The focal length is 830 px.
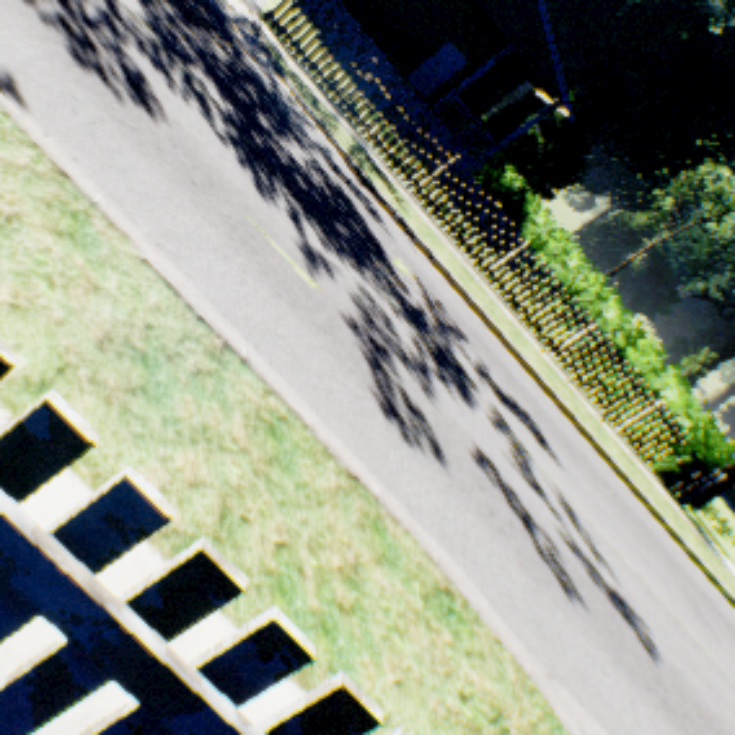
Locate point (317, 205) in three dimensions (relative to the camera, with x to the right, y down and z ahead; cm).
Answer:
(-62, -199, 993)

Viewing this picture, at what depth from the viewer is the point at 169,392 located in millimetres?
4241

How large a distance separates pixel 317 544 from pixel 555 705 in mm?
2546

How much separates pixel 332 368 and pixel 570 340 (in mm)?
13482

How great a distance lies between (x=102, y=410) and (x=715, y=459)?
19520 mm

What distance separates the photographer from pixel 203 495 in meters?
3.99

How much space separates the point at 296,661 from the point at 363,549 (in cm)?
350

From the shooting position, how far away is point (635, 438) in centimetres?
2077

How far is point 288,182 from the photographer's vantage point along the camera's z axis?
9.44m

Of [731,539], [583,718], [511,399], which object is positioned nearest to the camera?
[583,718]

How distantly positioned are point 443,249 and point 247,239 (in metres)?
9.34

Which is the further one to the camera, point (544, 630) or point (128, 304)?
point (544, 630)

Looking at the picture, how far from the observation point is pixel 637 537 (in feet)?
46.5

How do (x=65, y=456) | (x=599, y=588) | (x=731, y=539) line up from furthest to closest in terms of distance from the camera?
(x=731, y=539) → (x=599, y=588) → (x=65, y=456)

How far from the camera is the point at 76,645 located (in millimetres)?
1591

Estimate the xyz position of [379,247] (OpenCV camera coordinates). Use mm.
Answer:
(139, -1719, 11559)

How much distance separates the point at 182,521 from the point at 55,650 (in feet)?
6.86

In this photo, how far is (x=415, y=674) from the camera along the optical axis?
15.8 feet

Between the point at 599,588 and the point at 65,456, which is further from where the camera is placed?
the point at 599,588

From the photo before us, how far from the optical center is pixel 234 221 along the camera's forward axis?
7026 millimetres

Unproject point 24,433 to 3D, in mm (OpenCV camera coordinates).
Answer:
(-595, 111, 1419)

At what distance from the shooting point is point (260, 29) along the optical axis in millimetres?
14455

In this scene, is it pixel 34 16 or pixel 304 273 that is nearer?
pixel 34 16
